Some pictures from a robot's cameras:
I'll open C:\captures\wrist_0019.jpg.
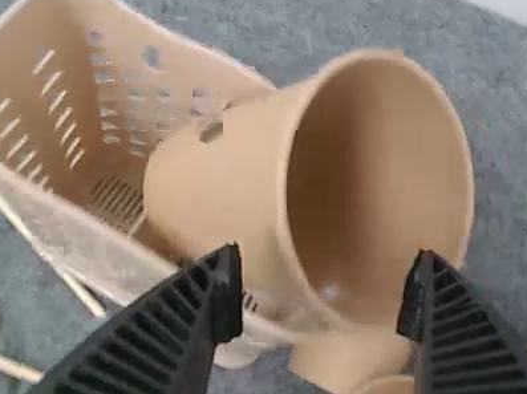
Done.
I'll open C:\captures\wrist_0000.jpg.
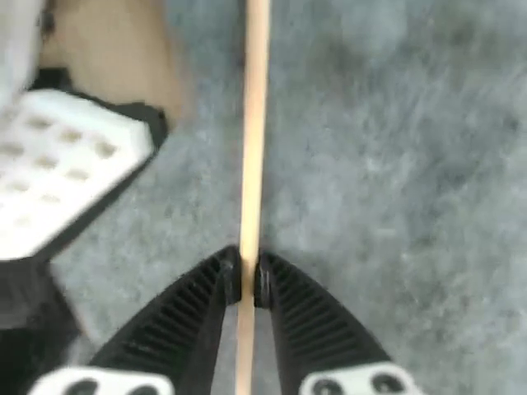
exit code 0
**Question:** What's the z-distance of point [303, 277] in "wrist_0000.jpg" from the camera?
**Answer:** 4.5 inches

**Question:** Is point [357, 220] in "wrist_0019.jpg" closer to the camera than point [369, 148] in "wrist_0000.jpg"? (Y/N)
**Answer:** N

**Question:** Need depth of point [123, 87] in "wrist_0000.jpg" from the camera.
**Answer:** 4.2 inches

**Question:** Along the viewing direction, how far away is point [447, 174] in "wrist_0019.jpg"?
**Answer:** 7.3 inches

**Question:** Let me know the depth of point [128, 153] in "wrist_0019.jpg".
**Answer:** 13.8 inches

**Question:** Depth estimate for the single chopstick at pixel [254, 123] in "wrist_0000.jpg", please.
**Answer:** 4.4 inches

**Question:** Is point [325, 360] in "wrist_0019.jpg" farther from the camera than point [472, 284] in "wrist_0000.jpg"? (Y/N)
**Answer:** Y

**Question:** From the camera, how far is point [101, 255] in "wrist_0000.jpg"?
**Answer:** 5.3 inches

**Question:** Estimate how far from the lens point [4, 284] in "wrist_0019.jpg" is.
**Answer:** 13.2 inches

